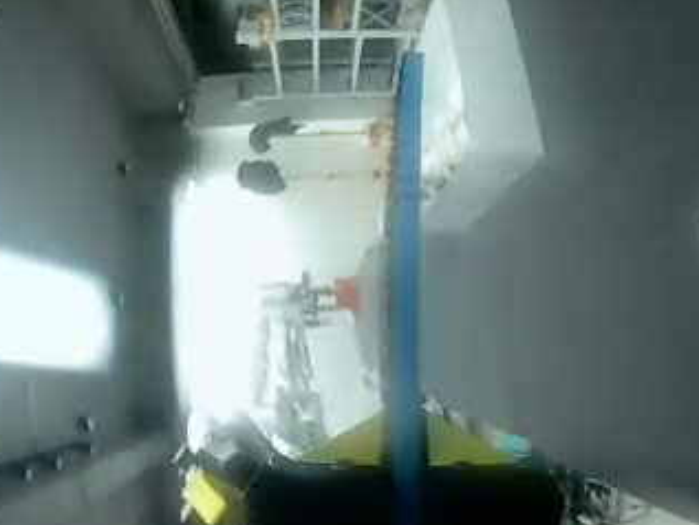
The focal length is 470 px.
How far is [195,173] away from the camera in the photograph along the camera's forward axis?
5.143 m

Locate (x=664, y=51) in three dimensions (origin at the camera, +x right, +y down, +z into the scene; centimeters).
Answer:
(24.8, -17.0, 28.2)

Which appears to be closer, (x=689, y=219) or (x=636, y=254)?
(x=689, y=219)

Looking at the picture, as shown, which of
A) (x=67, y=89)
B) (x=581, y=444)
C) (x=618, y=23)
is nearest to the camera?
(x=618, y=23)

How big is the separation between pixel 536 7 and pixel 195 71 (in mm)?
5526

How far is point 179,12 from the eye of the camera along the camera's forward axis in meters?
4.359

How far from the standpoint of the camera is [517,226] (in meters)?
0.629

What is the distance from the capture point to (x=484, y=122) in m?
0.528

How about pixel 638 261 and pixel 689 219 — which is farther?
pixel 638 261

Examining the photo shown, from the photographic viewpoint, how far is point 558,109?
1.554 feet

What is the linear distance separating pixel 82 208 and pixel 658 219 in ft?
13.956

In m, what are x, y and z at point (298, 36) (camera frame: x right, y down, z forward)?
(-0.522, -2.086, 3.969)

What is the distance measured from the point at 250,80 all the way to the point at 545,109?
17.650ft

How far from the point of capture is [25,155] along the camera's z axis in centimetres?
273.6

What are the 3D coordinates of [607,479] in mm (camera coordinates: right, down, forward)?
(266, 237, 401)

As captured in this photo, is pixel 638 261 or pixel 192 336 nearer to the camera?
pixel 638 261

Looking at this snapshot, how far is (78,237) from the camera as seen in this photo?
3.583 m

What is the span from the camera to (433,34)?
0.639m

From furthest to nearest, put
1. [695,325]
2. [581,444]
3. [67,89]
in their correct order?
1. [67,89]
2. [581,444]
3. [695,325]

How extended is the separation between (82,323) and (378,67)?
4.478 m

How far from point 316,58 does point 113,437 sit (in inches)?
170.35

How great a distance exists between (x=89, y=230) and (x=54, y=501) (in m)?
2.341

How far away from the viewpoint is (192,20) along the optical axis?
4.900 m
